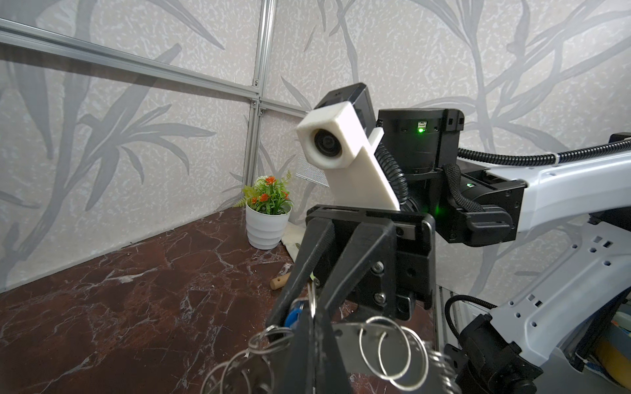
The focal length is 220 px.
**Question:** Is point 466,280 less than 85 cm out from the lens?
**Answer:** yes

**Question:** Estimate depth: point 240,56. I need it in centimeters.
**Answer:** 69.3 cm

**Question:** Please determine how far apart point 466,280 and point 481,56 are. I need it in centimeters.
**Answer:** 54.8 cm

